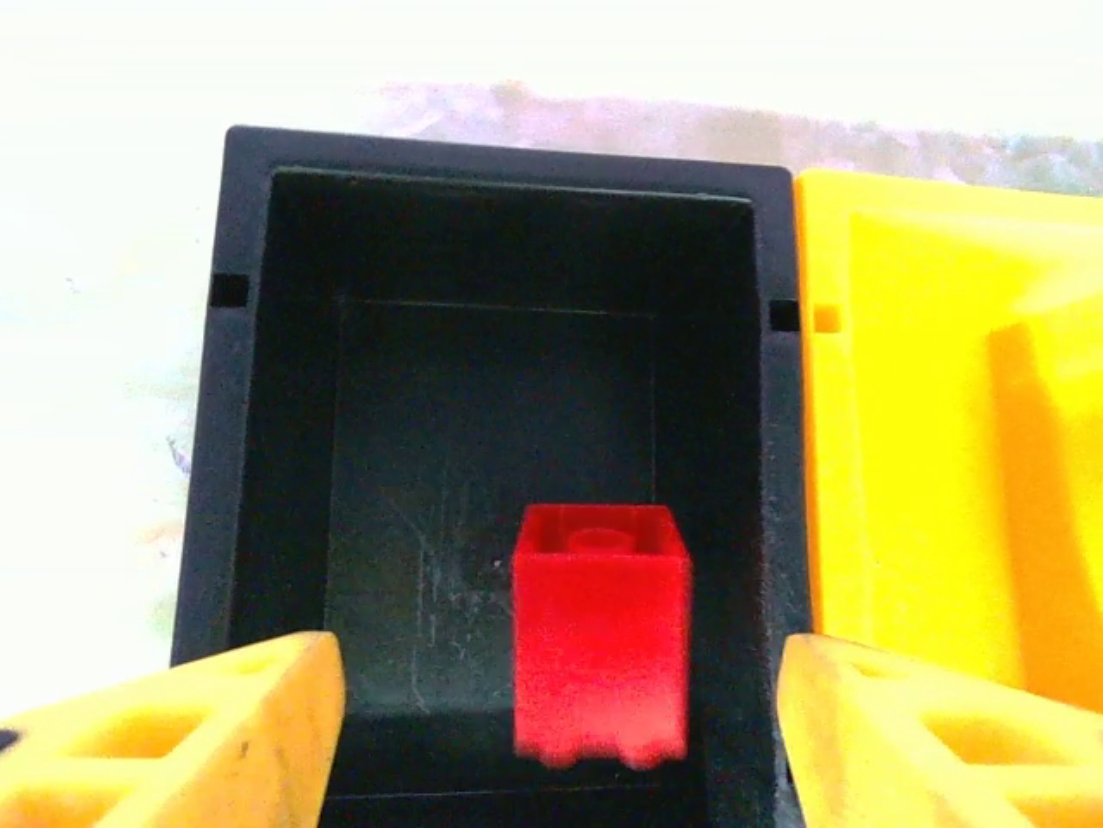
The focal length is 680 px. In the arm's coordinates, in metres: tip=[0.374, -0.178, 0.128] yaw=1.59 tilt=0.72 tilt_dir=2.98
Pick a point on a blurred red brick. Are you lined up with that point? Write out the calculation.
Blurred red brick: pixel (602, 630)
Spot straight below the gripper: (502, 585)
Error right in the picture ≈ 0.013 m
Error up in the picture ≈ -0.004 m
Picture right, in the arm's axes = (cos(yaw), sin(yaw)) = (cos(1.59), sin(1.59)) = (-0.019, 1.000)
Picture up, in the arm's axes = (-sin(yaw), cos(yaw)) = (-1.000, -0.019)
Move = error right × picture right + error up × picture up = 0.013 × (-0.019, 1.000) + (-0.004) × (-1.000, -0.019) = (0.004, 0.013) m
Target = tip + move = (0.374, -0.178) + (0.004, 0.013) = (0.378, -0.165) m
Length of the move = √(0.004² + 0.013²) = 0.014 m
Lined up (within 0.02 m)? 0.014 < 0.02, so yes
